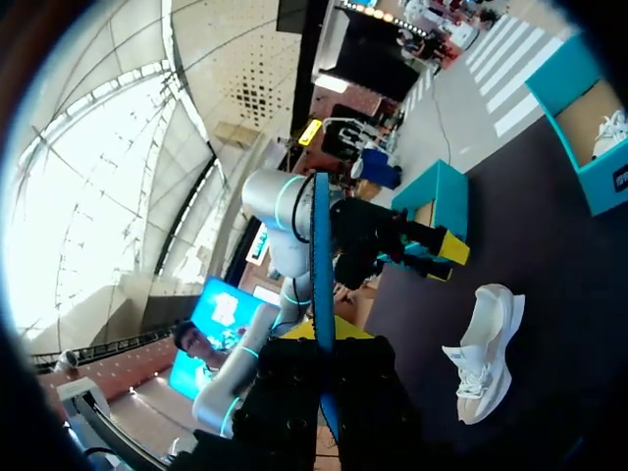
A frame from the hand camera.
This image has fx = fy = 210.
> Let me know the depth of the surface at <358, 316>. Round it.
~312 cm
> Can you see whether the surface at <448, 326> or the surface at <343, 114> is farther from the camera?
The surface at <343, 114>
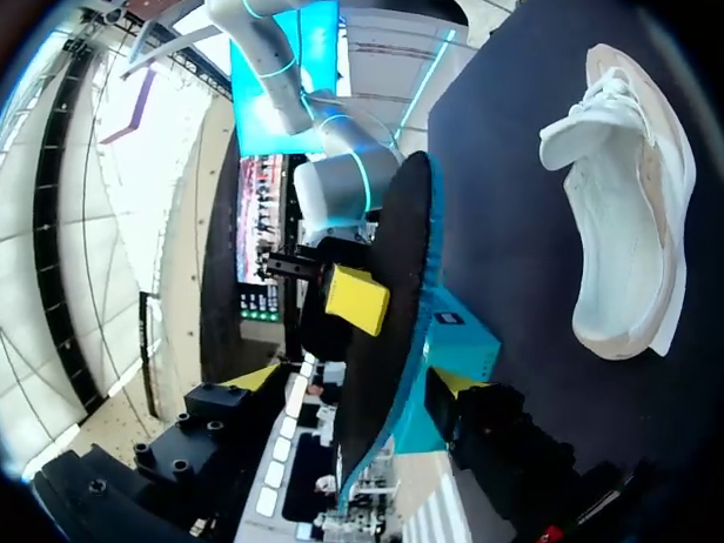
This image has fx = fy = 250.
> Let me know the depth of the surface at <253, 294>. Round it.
~683 cm
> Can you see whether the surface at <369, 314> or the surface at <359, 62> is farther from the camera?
The surface at <359, 62>
